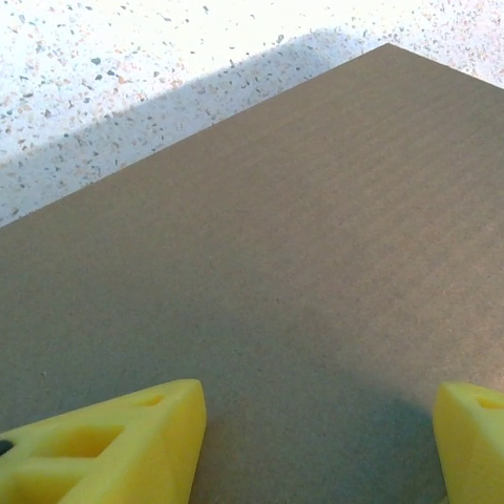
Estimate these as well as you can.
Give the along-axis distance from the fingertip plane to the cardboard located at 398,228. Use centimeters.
approximately 5.5 centimeters
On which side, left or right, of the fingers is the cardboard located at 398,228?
right
